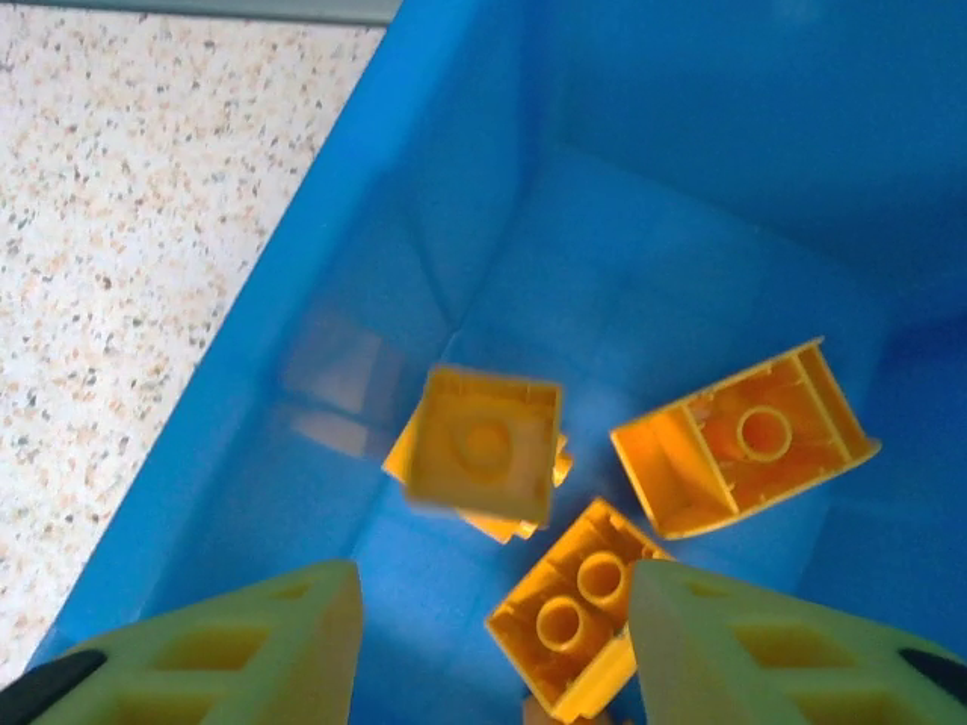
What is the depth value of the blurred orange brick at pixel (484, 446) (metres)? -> About 0.15 m
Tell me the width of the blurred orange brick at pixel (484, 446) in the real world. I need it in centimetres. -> About 4 cm
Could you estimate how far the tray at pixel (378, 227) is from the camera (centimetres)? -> About 10 cm
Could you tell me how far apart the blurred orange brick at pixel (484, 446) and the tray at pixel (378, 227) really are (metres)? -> About 0.07 m
